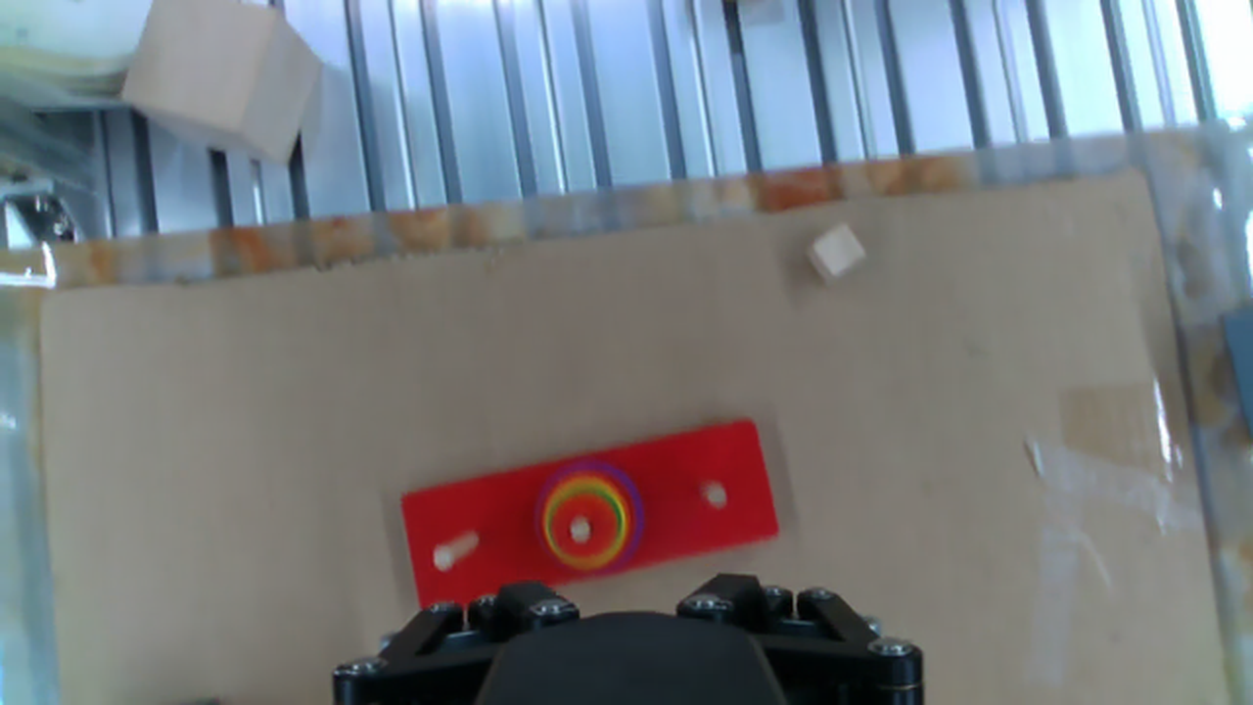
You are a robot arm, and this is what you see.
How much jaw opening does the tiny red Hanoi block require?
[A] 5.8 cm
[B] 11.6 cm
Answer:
[A]
